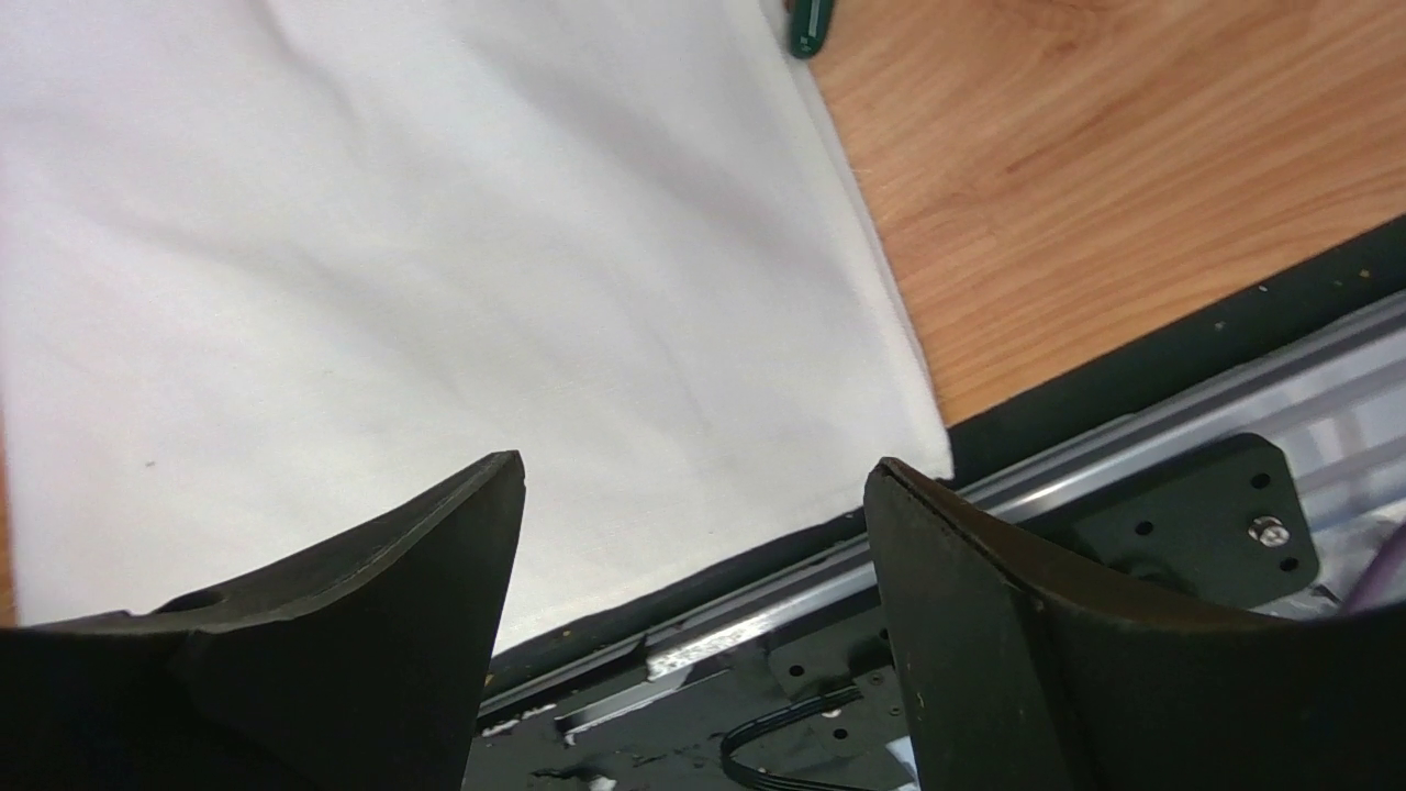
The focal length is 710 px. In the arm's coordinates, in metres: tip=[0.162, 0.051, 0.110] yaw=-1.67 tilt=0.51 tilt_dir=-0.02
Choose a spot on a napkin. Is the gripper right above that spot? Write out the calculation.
Napkin: pixel (413, 247)
Where the gripper would land: (708, 334)
Offset right in the image ≈ -0.097 m
Offset up in the image ≈ 0.030 m
Image right, in the arm's axes = (cos(yaw), sin(yaw)) = (cos(-1.67), sin(-1.67)) = (-0.099, -0.995)
Image up, in the arm's axes = (-sin(yaw), cos(yaw)) = (0.995, -0.099)
Move = offset right · image right + offset up · image up = -0.097 · (-0.099, -0.995) + 0.030 · (0.995, -0.099) = (0.039, 0.094) m
Goal = tip + move = (0.162, 0.051) + (0.039, 0.094) = (0.201, 0.145) m
Length of the move = √(0.039² + 0.094²) = 0.102 m
Lined up (within 0.02 m)? 0.102 ≥ 0.02, so no
